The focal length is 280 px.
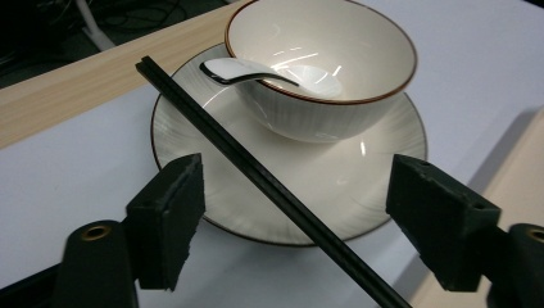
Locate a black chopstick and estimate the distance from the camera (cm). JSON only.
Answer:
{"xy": [270, 186], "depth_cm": 15.0}

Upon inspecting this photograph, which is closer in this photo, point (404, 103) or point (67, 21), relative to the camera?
point (404, 103)

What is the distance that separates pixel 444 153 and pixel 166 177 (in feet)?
0.717

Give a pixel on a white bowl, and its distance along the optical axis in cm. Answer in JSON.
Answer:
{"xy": [366, 55], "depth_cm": 19.8}

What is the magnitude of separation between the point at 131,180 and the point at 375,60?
18.5 cm

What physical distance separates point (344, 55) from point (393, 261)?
14.5 cm

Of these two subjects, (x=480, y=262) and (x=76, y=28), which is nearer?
(x=480, y=262)

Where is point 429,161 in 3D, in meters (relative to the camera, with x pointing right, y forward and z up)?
(0.122, 0.215, -0.005)

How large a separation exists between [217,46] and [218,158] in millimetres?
94

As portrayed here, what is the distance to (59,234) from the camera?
0.164m

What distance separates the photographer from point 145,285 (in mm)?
68

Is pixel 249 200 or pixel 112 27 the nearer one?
pixel 249 200

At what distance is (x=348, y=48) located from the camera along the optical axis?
0.673 ft

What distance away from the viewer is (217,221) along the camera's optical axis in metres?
0.149

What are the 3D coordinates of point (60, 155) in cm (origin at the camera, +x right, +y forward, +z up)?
(-14.8, 19.3, -0.1)

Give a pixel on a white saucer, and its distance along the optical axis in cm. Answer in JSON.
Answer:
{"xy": [359, 193], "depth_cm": 18.1}

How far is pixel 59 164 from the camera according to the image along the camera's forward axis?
0.190 meters

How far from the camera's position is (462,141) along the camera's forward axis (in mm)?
228

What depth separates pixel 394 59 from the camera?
0.593ft

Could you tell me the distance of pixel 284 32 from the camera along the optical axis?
0.673 feet

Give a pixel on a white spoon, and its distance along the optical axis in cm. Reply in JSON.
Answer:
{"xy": [270, 72], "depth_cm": 13.9}
